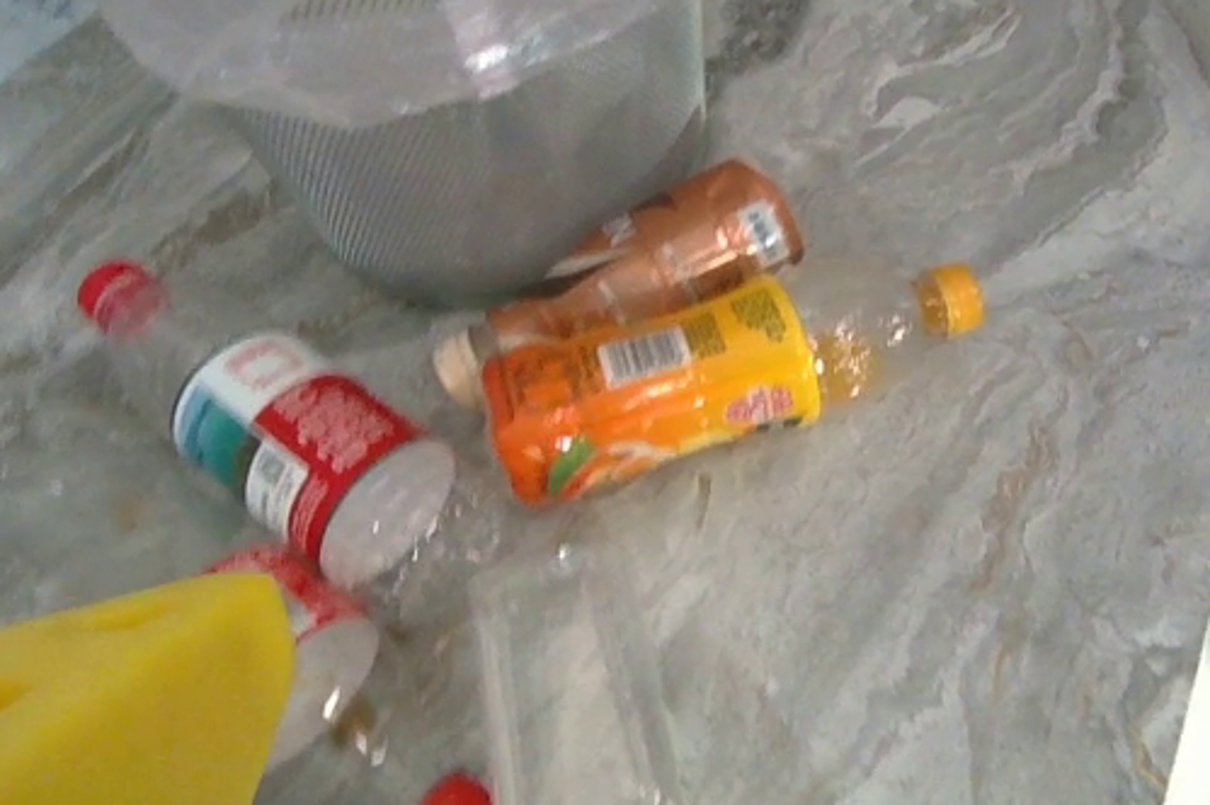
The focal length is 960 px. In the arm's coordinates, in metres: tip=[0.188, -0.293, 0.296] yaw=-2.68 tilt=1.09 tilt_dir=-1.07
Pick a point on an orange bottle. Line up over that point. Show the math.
Orange bottle: pixel (651, 386)
Where the gripper would land: below the picture
Offset right in the picture ≈ -0.054 m
Offset up in the picture ≈ 0.151 m
Picture right, in the arm's axes = (cos(yaw), sin(yaw)) = (cos(-2.68), sin(-2.68)) = (-0.895, -0.445)
Picture up, in the arm's axes = (-sin(yaw), cos(yaw)) = (0.445, -0.895)
Move = offset right × picture right + offset up × picture up = -0.054 × (-0.895, -0.445) + 0.151 × (0.445, -0.895) = (0.116, -0.111) m
Goal = tip + move = (0.188, -0.293) + (0.116, -0.111) = (0.304, -0.404) m
Length of the move = √(0.116² + (-0.111)²) = 0.161 m
Lined up already (within 0.02 m)? 0.161 ≥ 0.02, so no
